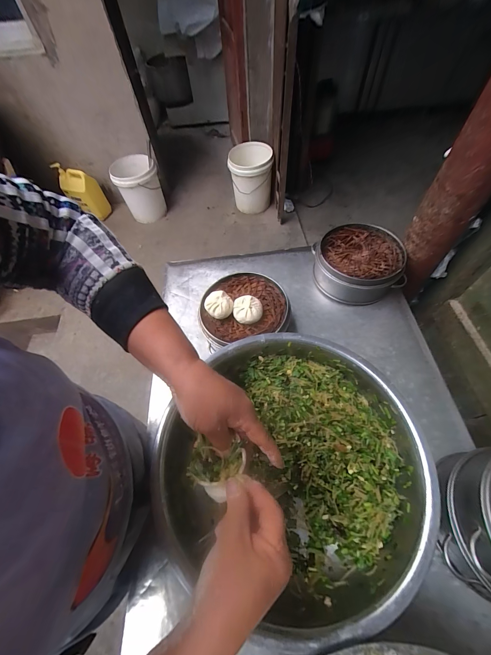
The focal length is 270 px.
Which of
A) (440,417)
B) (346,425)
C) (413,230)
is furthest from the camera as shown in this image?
(413,230)

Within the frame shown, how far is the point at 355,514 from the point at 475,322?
46.3cm

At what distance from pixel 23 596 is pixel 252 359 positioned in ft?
1.292

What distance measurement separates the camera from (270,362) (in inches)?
19.96

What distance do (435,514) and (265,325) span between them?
0.375 m

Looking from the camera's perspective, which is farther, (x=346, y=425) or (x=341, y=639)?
(x=346, y=425)

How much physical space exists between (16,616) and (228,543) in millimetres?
140

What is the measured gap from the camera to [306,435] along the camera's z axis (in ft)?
1.435

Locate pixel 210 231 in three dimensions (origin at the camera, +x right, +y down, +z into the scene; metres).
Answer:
(-0.250, -0.672, 1.901)

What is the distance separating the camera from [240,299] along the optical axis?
21.53 inches

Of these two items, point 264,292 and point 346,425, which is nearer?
point 346,425

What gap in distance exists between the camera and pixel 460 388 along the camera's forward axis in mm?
622

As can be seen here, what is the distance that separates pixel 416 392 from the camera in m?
0.510

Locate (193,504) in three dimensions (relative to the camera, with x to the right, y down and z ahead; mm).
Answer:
(-83, 279, 414)

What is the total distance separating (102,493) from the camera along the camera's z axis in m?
0.268

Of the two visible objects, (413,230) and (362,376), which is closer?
(362,376)

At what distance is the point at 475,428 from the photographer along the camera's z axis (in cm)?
58.5

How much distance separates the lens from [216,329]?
1.802 feet

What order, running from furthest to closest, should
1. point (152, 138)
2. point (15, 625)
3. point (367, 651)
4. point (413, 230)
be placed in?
point (152, 138), point (413, 230), point (367, 651), point (15, 625)

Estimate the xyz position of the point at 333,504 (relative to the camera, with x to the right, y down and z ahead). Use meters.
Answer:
(0.135, 0.272, 0.404)

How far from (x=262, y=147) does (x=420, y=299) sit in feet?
4.967

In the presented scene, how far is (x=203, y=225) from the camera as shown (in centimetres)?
192.1

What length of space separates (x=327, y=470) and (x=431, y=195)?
526 mm
